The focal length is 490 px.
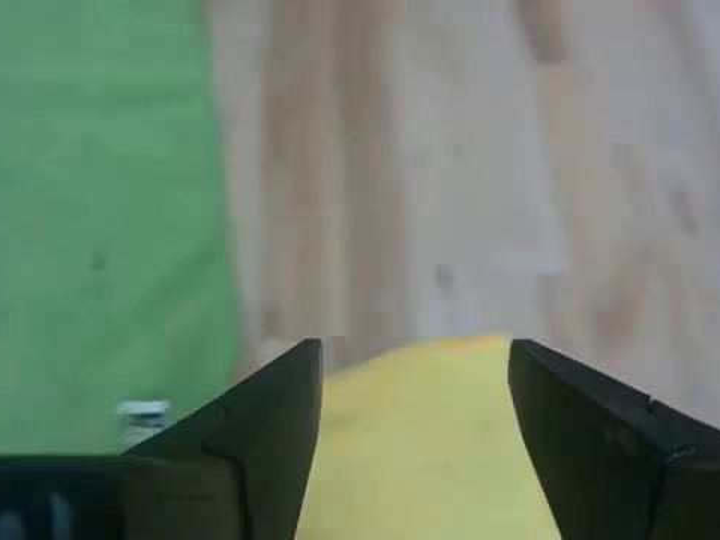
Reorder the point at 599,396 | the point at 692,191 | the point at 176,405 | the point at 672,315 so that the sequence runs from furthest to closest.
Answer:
the point at 692,191
the point at 672,315
the point at 176,405
the point at 599,396

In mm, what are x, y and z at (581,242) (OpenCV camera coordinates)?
(130, -16, 282)

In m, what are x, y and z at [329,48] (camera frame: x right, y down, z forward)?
(-0.020, -0.146, 0.320)

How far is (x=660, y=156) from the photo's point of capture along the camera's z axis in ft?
0.999

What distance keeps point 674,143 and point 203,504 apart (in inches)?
14.02

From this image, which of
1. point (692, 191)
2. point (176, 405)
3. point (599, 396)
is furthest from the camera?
point (692, 191)

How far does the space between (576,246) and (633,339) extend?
0.060 meters

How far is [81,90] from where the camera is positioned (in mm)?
300

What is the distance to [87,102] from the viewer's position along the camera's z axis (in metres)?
0.298

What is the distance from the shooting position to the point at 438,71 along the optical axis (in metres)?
0.318

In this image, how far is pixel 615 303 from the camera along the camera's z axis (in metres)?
0.270

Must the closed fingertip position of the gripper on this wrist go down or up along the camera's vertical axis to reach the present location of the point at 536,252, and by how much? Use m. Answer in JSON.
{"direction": "up", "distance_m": 0.029}

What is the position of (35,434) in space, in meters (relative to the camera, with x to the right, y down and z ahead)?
(-0.156, 0.079, 0.234)

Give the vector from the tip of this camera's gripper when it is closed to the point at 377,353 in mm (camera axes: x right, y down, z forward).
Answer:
(-4, 25, 146)

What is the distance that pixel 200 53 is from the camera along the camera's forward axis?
0.313 meters

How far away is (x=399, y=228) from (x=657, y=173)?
6.72 inches

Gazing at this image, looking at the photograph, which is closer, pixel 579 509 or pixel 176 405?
pixel 579 509

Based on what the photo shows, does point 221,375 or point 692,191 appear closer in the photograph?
point 221,375

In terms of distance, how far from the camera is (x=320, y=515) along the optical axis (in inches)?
8.71

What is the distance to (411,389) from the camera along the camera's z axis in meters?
0.238

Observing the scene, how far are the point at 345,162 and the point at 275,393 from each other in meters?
0.231

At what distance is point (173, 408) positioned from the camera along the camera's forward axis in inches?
9.49

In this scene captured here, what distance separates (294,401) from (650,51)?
375mm

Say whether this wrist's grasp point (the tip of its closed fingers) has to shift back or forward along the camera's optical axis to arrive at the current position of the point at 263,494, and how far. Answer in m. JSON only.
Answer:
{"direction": "back", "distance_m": 0.042}

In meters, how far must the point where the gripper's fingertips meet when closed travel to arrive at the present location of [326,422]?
0.139

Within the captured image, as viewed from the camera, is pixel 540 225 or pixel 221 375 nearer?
pixel 221 375
